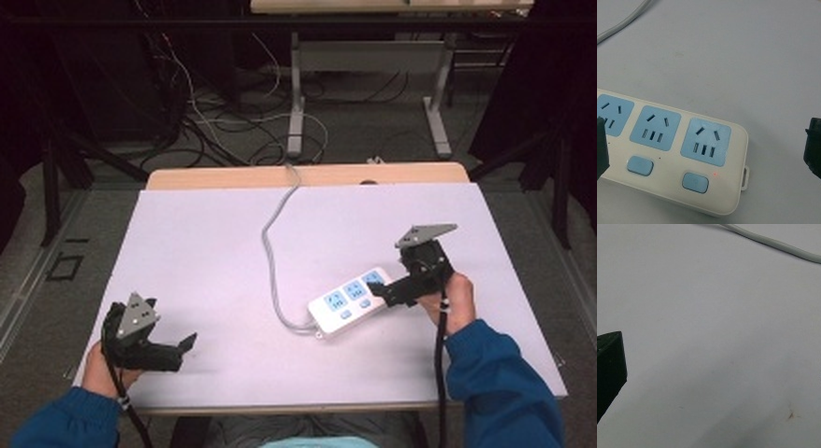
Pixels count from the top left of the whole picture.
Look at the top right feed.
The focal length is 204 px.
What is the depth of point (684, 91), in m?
0.22
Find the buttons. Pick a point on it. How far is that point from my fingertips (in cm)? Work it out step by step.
Where the fingertips would meet: pixel (703, 123), depth ≈ 11.2 cm
Buttons: pixel (696, 182), depth ≈ 14.3 cm
Forward = object depth - fingertip depth = 14.3 - 11.2 = 3.1 cm
Right of the fingertips ≈ -0.2 cm
Down from the fingertips ≈ 4.3 cm
Total distance = √(forward² + right² + down²) = √(3.1² + (-0.2)² + 4.3²) = 5.3 cm
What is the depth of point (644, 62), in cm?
24.0
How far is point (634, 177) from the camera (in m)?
0.14
